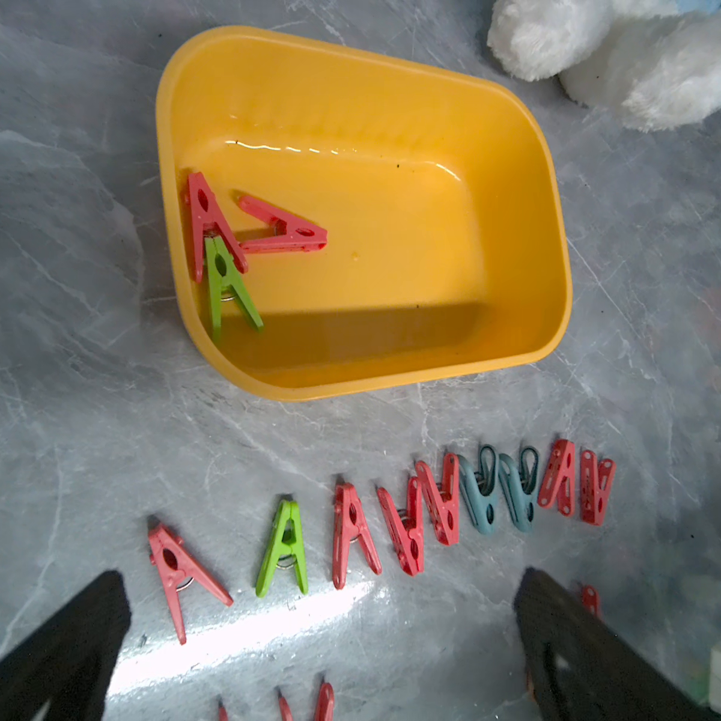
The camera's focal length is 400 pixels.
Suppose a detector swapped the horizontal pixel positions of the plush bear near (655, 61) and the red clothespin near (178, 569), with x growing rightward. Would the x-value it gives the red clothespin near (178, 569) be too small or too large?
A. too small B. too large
B.
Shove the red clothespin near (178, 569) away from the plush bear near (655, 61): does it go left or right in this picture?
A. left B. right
A.
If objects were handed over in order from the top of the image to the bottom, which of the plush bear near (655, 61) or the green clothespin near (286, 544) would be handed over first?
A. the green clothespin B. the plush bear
B.
